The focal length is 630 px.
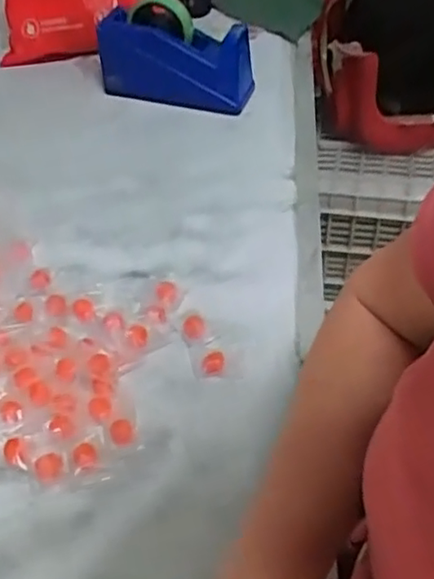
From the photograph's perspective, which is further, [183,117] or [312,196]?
[183,117]

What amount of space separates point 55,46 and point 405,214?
0.578m

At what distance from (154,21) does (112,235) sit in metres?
0.311

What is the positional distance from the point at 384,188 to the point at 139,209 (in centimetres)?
43.8

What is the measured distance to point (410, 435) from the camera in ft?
0.949

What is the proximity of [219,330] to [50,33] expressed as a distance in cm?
55.6

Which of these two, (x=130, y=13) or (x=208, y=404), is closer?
(x=208, y=404)

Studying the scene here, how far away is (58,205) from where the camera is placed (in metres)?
0.717

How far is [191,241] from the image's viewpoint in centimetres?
68.1

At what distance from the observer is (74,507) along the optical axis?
1.588ft

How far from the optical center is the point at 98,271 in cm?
66.6

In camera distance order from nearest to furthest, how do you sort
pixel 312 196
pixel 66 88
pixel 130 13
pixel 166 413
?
pixel 166 413 < pixel 312 196 < pixel 130 13 < pixel 66 88

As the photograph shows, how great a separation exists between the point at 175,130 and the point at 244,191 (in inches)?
5.37

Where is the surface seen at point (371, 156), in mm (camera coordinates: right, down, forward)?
(248, -214, 1027)

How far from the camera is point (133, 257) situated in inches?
26.52

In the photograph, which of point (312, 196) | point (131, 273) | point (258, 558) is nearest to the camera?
point (258, 558)

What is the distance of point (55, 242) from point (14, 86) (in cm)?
44.4

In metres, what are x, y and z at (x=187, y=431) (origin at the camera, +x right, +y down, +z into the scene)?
(-0.026, 0.122, 0.531)

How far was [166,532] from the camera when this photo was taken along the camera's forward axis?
47.3 cm

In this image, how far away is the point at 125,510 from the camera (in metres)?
0.485

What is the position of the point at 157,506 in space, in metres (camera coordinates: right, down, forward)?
(-0.047, 0.173, 0.487)

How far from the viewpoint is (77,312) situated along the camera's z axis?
62.0 centimetres
